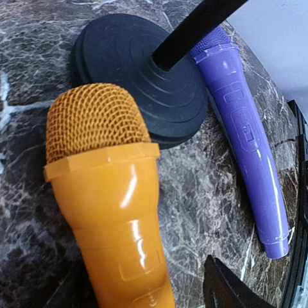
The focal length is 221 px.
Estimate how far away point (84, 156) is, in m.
0.070
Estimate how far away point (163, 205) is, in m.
0.137
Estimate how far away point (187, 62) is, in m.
0.162
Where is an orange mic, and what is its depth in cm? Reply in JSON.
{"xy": [104, 192], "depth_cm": 7.1}
